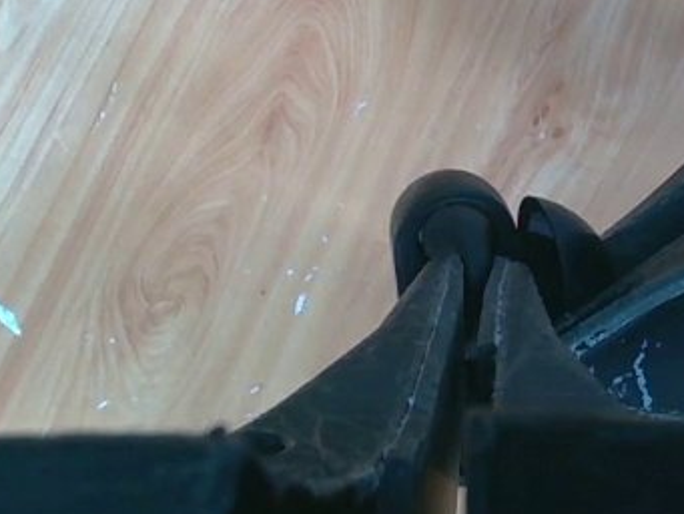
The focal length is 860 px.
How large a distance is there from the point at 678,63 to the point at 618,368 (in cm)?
25.9

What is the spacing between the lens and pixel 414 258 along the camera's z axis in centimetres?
15.5

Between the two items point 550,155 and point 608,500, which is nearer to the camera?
point 608,500

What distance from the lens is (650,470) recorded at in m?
0.032

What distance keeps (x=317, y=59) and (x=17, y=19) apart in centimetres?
9.9

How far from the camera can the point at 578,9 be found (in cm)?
33.6

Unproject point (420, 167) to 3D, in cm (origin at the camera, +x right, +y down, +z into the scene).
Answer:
(3.2, -3.6, 34.1)

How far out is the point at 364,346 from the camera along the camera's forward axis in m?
0.105

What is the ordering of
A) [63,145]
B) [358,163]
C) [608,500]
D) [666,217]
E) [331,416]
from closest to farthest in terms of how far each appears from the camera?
1. [608,500]
2. [331,416]
3. [666,217]
4. [63,145]
5. [358,163]

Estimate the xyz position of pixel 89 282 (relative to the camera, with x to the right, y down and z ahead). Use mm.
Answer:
(-87, 8, 328)

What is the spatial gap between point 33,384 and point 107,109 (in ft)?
0.334

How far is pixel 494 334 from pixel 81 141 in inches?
9.38

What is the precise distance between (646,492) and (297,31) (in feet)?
0.986

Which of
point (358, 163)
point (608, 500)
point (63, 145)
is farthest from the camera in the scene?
point (358, 163)

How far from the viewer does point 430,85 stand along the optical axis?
0.332m

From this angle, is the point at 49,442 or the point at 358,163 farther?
the point at 358,163

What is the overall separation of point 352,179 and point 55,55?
0.364 feet

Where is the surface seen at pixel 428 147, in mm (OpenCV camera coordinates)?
(35, -43, 340)

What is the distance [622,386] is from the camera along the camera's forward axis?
139mm

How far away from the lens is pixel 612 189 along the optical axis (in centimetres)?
36.3

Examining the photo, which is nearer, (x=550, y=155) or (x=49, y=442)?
(x=49, y=442)

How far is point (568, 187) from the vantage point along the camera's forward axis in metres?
0.358

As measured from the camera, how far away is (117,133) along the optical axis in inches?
12.39
